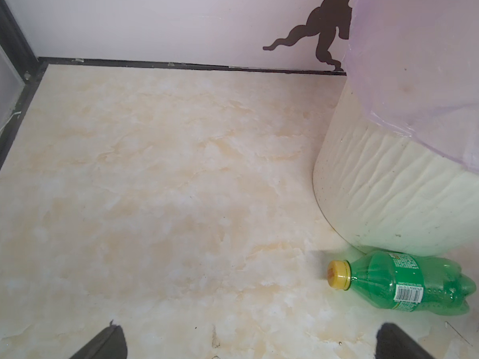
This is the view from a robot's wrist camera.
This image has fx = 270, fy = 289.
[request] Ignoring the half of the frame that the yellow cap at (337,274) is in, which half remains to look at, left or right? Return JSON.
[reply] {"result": "left"}
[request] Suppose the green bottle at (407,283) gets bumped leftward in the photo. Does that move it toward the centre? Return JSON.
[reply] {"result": "yes"}
